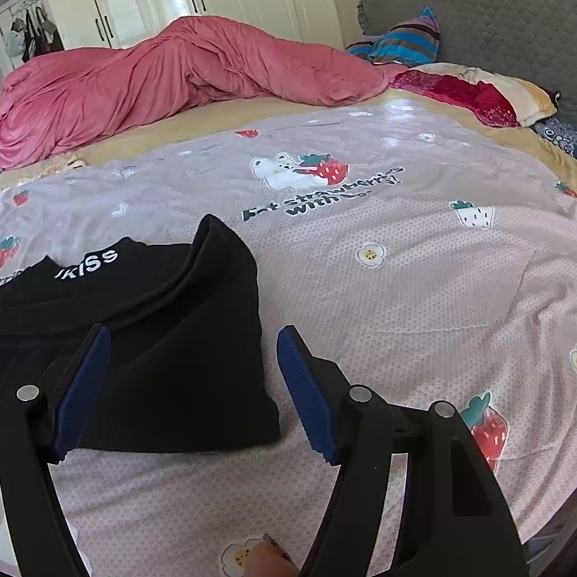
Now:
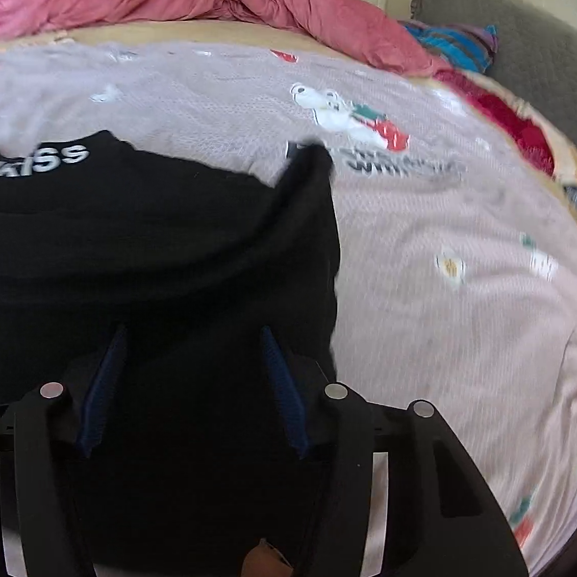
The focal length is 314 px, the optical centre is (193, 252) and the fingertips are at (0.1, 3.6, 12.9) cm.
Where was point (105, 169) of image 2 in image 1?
[130, 262]
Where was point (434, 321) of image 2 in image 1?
[352, 295]
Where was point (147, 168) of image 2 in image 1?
[154, 256]
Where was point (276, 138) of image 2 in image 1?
[238, 211]
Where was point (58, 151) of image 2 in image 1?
[99, 256]
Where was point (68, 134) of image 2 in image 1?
[101, 244]
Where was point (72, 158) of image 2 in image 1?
[109, 259]
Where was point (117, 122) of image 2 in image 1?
[132, 229]
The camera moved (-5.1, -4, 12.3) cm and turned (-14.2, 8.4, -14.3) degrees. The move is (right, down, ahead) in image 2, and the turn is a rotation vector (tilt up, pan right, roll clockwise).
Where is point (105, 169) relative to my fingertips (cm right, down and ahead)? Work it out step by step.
In image 1: (130, 262)
Lens distortion: too large to triangulate
Estimated depth ≈ 21.2 cm
Right of the camera ≈ -6.3 cm
Down from the camera ≈ -5.9 cm
From the fingertips = (right, down, depth) - fingertips = (-6.3, -5.9, 21.2) - (0.1, 3.6, 12.9) = (-6.4, -9.5, 8.3) cm
Would closing now pinch that exact spot? no
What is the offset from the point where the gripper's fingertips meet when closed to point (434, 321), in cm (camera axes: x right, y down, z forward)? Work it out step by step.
In image 1: (352, 295)
Lens distortion: too large to triangulate
Estimated depth ≈ 14.6 cm
Right of the camera ≈ 14.7 cm
Down from the camera ≈ 4.2 cm
From the fingertips = (right, down, depth) - fingertips = (14.7, 4.2, 14.6) - (0.1, 3.6, 12.9) = (14.6, 0.6, 1.7) cm
Would closing now pinch that exact spot? no
